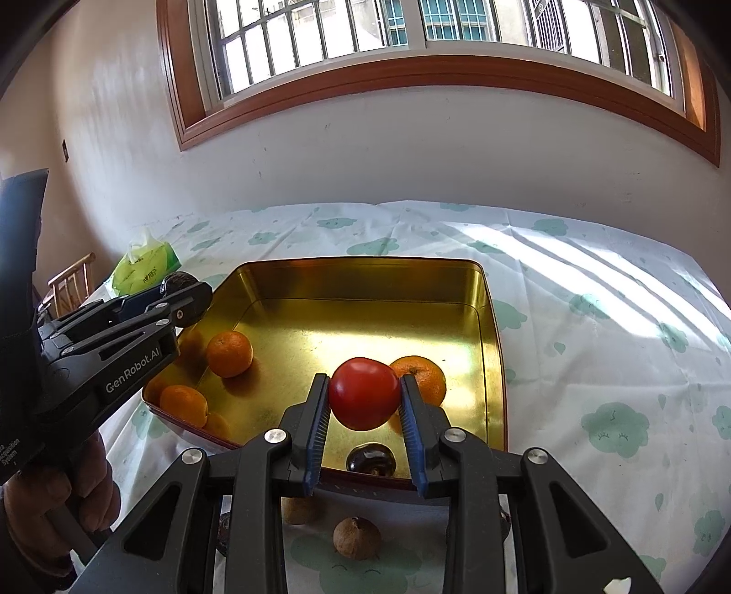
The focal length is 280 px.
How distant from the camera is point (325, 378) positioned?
11.4cm

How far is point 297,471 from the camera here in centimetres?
6.8

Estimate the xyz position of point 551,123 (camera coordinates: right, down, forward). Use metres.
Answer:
(0.353, -0.354, 0.352)

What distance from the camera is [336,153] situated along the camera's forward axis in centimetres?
56.6

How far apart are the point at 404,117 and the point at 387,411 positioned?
0.561 meters

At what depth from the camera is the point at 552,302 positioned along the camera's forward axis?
234 millimetres

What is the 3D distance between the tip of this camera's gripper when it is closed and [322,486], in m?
0.068

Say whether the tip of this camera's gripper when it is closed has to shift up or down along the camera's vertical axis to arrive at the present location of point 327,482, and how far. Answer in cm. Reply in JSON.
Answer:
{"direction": "down", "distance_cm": 5.2}

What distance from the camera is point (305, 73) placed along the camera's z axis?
0.516 metres

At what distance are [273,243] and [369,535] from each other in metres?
0.404

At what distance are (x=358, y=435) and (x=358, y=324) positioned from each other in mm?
105

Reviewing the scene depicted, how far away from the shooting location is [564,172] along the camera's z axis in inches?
15.81

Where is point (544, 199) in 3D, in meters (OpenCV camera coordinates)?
(0.368, -0.228, 0.456)

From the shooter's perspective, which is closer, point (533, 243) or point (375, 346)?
point (375, 346)

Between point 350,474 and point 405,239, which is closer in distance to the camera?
point 350,474

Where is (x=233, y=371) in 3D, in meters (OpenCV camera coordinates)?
(-0.107, 0.049, 0.210)

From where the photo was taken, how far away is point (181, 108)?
57.3cm

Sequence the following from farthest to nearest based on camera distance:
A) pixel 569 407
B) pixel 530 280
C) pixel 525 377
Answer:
pixel 530 280
pixel 525 377
pixel 569 407

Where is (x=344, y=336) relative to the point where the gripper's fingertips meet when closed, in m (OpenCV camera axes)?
(-0.018, -0.015, 0.112)

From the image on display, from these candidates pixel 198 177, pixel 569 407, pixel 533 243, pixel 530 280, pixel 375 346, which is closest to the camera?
pixel 569 407

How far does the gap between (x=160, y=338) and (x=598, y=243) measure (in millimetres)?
496

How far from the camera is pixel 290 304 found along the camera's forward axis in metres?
0.285

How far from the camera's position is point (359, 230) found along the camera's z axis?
0.401 meters

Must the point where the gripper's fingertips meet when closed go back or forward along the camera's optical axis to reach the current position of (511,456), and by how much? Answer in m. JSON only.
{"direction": "back", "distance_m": 0.059}

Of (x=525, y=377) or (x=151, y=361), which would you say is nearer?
(x=151, y=361)

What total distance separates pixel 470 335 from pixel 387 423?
10.2 cm

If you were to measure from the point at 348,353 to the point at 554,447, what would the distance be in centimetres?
17.2
